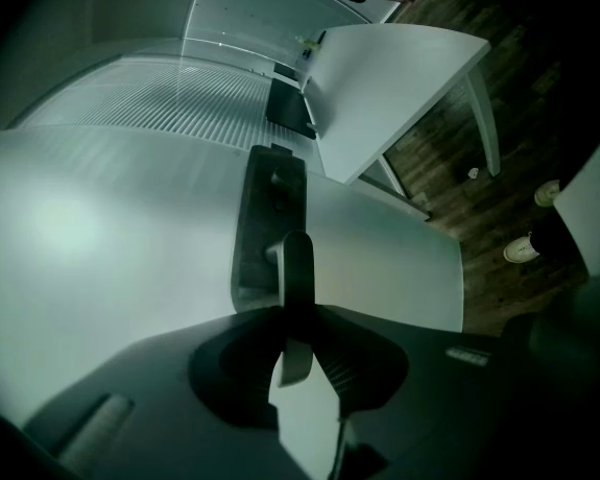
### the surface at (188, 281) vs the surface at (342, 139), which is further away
The more distant is the surface at (342, 139).

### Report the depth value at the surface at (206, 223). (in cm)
It's about 29.4 centimeters away.

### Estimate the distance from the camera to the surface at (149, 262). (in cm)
Estimated at 21.5 centimeters.

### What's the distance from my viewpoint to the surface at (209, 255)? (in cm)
Approximately 27.6 centimeters.

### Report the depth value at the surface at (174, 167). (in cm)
Somewhere near 29.6 centimeters.

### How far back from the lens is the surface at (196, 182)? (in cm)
I'd say 31.2 centimeters.

